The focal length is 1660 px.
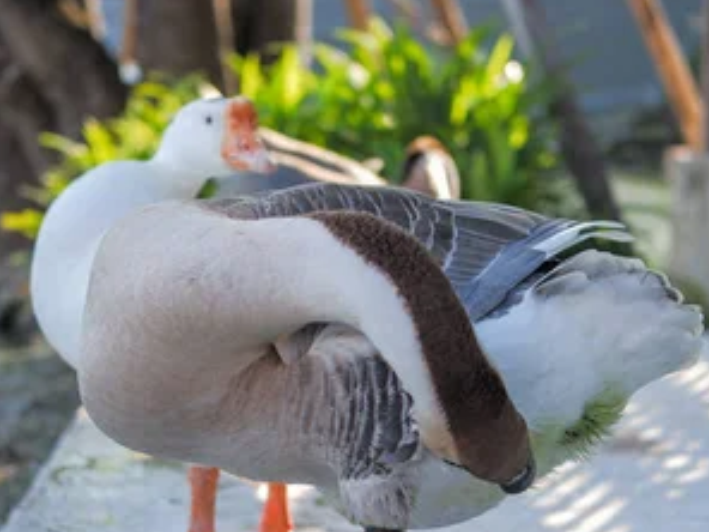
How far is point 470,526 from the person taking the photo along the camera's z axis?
12.2 ft

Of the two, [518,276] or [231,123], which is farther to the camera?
[231,123]

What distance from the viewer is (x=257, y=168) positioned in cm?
355

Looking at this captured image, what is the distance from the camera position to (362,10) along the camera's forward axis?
41.4 feet

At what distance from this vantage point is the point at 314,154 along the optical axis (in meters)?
4.43

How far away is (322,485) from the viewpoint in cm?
263

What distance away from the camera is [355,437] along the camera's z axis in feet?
7.86

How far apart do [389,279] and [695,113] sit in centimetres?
861

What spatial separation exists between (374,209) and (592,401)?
0.51 meters

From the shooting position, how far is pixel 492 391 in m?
2.11

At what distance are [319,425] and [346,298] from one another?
35 centimetres

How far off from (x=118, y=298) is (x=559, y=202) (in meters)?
5.20

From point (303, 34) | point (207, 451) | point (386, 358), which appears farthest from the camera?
point (303, 34)

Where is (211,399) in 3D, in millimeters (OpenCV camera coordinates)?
(-214, 200, 2499)

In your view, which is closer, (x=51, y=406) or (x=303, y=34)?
(x=51, y=406)

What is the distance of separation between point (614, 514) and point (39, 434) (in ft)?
9.49

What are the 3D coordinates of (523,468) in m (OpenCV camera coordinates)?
(0.23, 0.27, 2.23)

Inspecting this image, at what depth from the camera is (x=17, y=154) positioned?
1051 centimetres

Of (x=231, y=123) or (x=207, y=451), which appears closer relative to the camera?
(x=207, y=451)

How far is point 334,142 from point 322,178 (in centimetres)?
284

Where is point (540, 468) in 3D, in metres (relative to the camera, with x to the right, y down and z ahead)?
(0.29, 0.31, 2.58)

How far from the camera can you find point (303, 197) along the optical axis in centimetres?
271

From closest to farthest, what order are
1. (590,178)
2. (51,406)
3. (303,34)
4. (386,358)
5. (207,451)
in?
1. (386,358)
2. (207,451)
3. (51,406)
4. (590,178)
5. (303,34)
